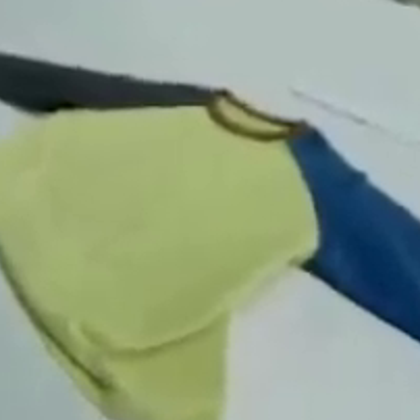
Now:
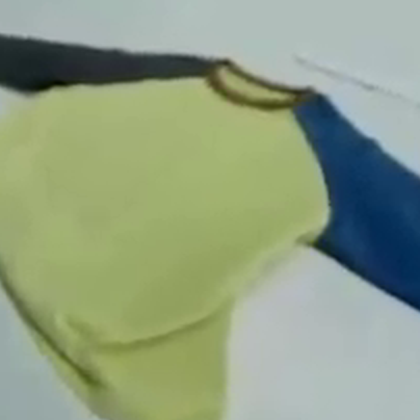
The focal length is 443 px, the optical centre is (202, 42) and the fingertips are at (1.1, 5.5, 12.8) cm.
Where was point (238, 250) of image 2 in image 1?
[234, 270]
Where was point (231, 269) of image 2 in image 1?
[228, 286]
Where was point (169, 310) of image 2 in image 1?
[173, 321]
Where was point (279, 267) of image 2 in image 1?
[272, 286]
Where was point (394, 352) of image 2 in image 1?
[379, 368]
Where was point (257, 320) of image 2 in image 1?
[252, 335]
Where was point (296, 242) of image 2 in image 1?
[288, 263]
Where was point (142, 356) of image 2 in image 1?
[151, 363]
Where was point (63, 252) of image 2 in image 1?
[72, 267]
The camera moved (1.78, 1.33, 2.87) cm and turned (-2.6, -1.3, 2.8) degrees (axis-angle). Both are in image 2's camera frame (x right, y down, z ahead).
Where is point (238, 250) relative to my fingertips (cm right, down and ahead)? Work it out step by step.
Same point in image 1: (234, 270)
Lens distortion: too large to triangulate
Depth ≈ 31.1 cm
Right of the camera ≈ 2.7 cm
Down from the camera ≈ 15.9 cm
Offset = (right, down, depth) - fingertips = (2.7, 15.9, 31.1) - (1.1, 5.5, 12.8) = (1.6, 10.4, 18.3) cm
If I closed now, would that point be between the fingertips? no
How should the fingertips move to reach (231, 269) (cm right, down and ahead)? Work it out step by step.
Same point in image 1: (228, 286)
Lens distortion: too large to triangulate
Depth ≈ 29.3 cm
Right of the camera ≈ 2.1 cm
Down from the camera ≈ 16.6 cm
Offset = (right, down, depth) - fingertips = (2.1, 16.6, 29.3) - (1.1, 5.5, 12.8) = (1.0, 11.1, 16.5) cm
If I closed now, would that point be between the fingertips? no
